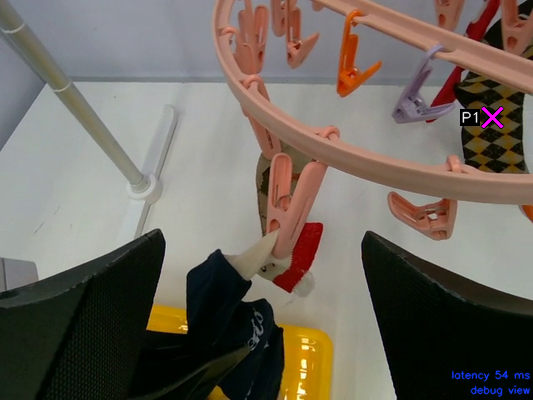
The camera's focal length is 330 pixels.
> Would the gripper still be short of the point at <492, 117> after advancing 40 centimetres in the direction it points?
No.
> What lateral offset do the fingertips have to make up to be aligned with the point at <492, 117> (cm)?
28.1 centimetres to the right.
